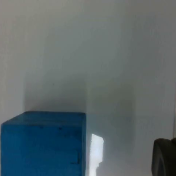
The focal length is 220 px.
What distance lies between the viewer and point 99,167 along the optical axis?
18.1 cm

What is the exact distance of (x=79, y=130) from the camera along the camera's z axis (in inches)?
5.27

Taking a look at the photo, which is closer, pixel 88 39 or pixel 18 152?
pixel 18 152

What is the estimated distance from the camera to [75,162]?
13.3cm

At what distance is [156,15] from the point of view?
176 millimetres

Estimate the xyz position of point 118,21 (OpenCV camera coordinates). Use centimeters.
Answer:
(2.4, -5.2, 17.8)

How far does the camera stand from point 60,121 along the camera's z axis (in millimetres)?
145

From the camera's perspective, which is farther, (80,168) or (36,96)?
(36,96)

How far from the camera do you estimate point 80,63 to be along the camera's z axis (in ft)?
0.590

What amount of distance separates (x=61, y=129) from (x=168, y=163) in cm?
6.4

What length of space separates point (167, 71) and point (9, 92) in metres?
0.127

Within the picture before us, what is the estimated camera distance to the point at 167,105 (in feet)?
0.583

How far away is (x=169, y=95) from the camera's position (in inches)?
6.98

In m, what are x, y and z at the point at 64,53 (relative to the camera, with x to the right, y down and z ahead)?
(-0.019, -0.028, 0.180)

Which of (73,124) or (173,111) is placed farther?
(173,111)

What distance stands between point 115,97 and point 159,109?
3.6cm

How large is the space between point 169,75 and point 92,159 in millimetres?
90
